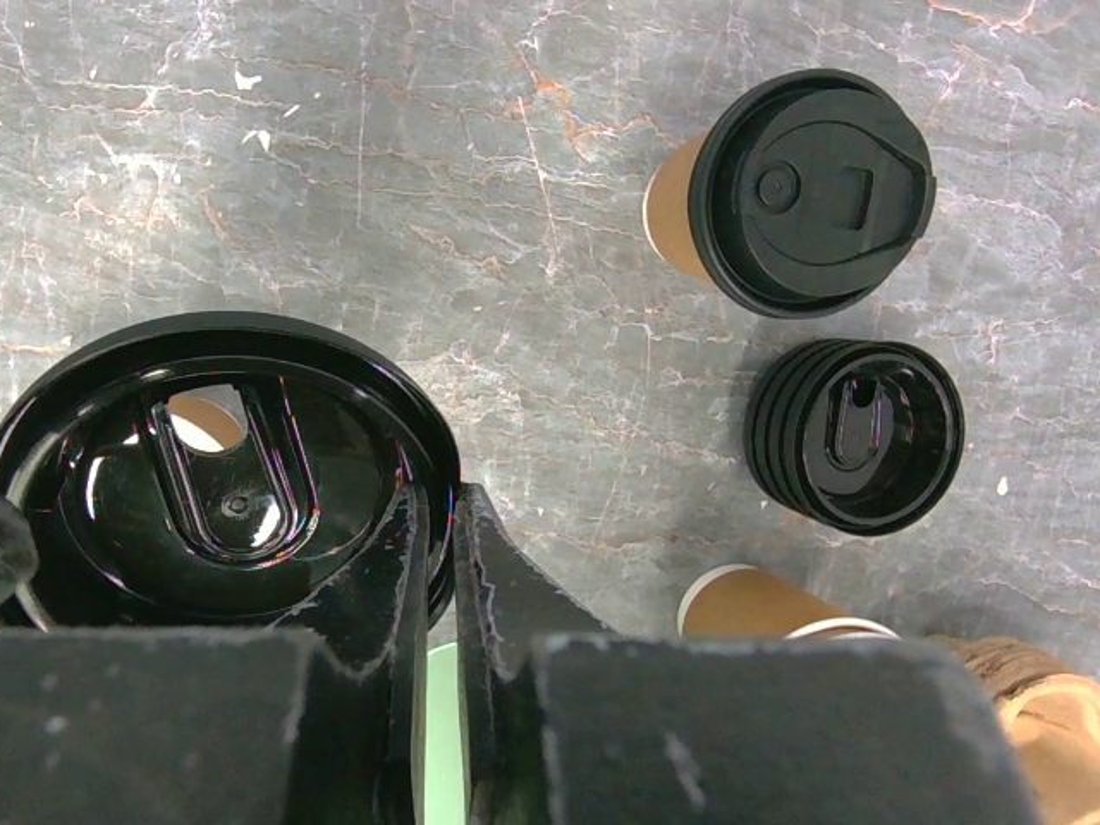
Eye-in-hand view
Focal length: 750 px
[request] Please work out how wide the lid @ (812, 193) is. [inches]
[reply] 3.2
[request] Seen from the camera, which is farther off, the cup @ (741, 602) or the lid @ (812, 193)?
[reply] cup
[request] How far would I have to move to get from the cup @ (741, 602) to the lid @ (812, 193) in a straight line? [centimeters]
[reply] 19.8
